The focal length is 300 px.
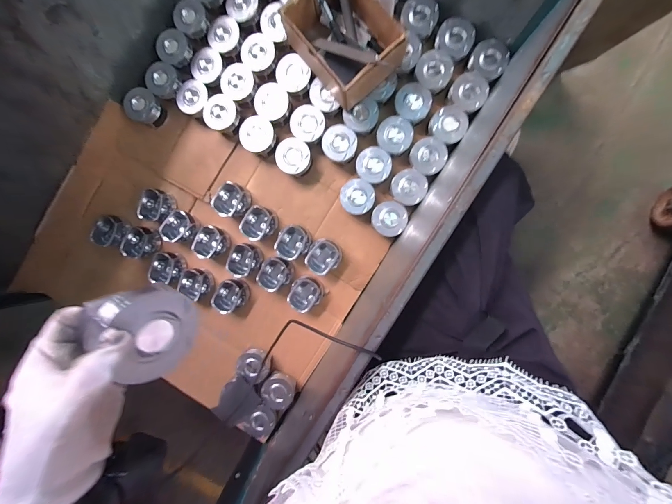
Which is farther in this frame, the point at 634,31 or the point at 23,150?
the point at 634,31

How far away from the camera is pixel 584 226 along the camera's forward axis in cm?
100.1

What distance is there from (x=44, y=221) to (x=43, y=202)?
0.05 metres

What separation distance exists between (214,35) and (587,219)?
1.24m

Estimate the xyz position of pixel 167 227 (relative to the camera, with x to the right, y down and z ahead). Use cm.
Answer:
(-40.1, -5.8, 70.3)

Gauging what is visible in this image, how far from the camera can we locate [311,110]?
25.03 inches

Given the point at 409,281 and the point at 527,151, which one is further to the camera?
the point at 527,151

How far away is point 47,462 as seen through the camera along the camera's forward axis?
0.18 meters

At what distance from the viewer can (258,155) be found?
69.3 centimetres

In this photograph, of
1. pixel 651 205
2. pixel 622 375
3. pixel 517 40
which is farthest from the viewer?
pixel 651 205

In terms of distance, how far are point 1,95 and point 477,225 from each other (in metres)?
0.82

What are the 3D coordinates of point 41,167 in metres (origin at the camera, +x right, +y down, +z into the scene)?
(-0.632, -0.181, 0.634)

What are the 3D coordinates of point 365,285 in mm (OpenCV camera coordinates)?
(69, 78, 693)

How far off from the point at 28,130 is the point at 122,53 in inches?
9.59

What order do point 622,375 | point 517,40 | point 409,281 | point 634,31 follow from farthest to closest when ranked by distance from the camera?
point 622,375 → point 634,31 → point 517,40 → point 409,281

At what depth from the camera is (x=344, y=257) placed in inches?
27.14

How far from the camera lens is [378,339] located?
40.0 cm

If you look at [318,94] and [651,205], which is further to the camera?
[651,205]

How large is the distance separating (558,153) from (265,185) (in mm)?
999

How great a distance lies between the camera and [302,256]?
687 millimetres

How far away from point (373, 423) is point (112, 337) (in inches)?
8.43

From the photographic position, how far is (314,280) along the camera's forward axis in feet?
2.26

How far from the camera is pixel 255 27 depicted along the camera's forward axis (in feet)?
2.19
